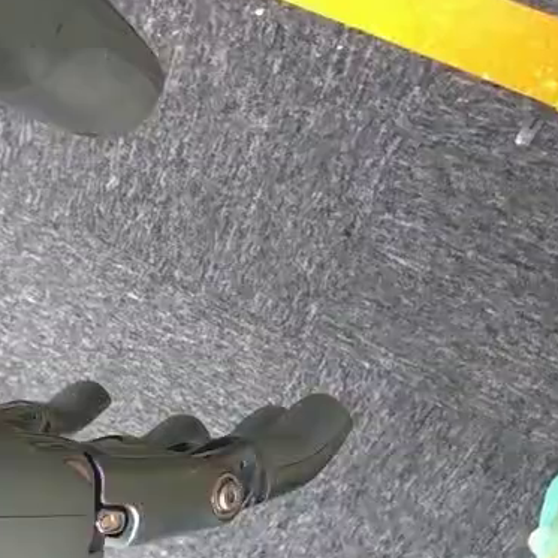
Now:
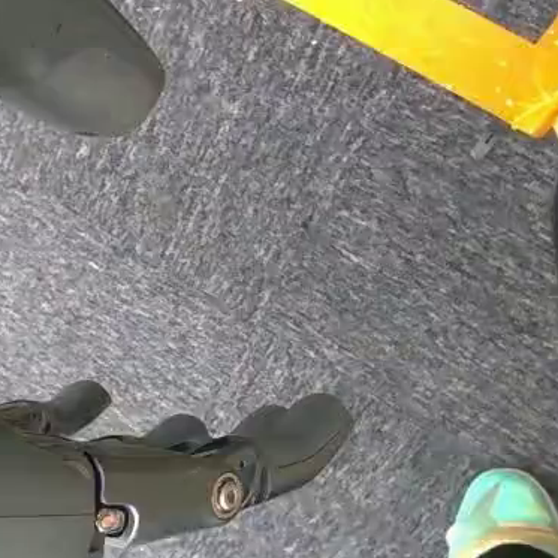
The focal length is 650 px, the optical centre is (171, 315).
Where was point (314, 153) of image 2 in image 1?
[350, 159]
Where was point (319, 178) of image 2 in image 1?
[358, 184]
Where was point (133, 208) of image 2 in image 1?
[168, 234]
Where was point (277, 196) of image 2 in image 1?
[316, 207]
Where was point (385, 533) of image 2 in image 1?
[462, 544]
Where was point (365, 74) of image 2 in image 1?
[396, 73]
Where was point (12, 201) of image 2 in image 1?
[45, 239]
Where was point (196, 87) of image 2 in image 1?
[223, 106]
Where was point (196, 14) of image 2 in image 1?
[216, 33]
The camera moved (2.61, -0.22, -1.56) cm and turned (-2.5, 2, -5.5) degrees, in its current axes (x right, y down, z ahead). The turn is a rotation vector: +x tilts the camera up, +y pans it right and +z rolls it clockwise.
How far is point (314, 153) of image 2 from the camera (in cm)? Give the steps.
In image 1: (350, 159)
Lens distortion: small
With the camera's turn undone = (350, 159) rotated by (2.5, -2, 5.5) degrees = (343, 147)
Shift in x = 343 - 314 = 29 px
Pixels from centre = 343 - 171 = 172 px
Depth = (focal length × move right - pixels from centre × move ahead) / shift = (650 × 2.61 - 172 × (-1.56)) / 29 = (1696.5 - (-268.32)) / 29 = 1964.82 / 29 = 67.8 cm
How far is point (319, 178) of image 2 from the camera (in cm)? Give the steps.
In image 1: (358, 184)
Lens distortion: small
With the camera's turn undone = (358, 184) rotated by (2.5, -2, 5.5) degrees = (348, 173)
Shift in x = 348 - 319 = 29 px
Pixels from centre = 348 - 171 = 177 px
Depth = (focal length × move right - pixels from centre × move ahead) / shift = (650 × 2.61 - 177 × (-1.56)) / 29 = (1696.5 - (-276.12)) / 29 = 1972.62 / 29 = 68.0 cm
